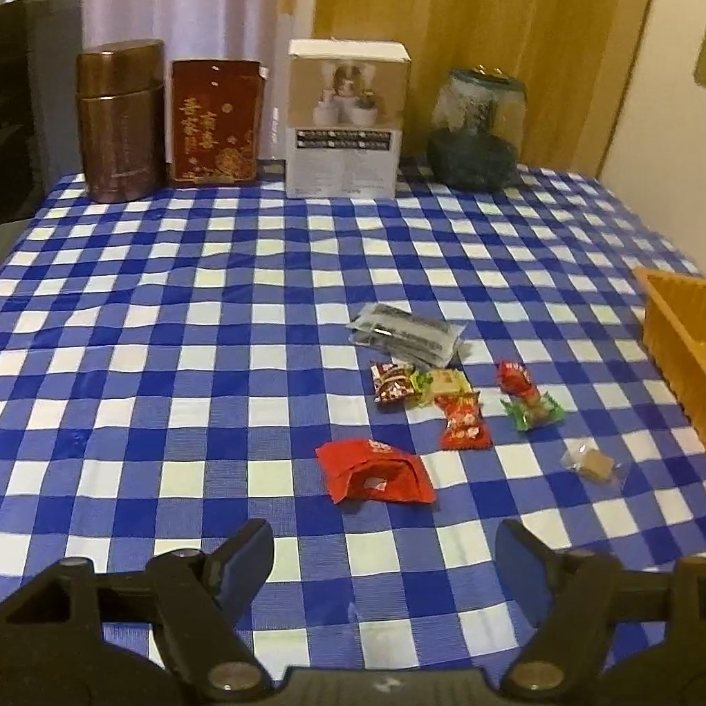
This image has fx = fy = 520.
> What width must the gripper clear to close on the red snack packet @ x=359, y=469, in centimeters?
The red snack packet @ x=359, y=469 is roughly 3.6 cm across.
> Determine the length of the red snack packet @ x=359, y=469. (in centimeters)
At its longest, the red snack packet @ x=359, y=469 measures roughly 6.5 cm.
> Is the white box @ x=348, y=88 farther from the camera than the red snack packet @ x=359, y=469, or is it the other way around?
Comparing how far the white box @ x=348, y=88 and the red snack packet @ x=359, y=469 are from the camera, the farther is the white box.
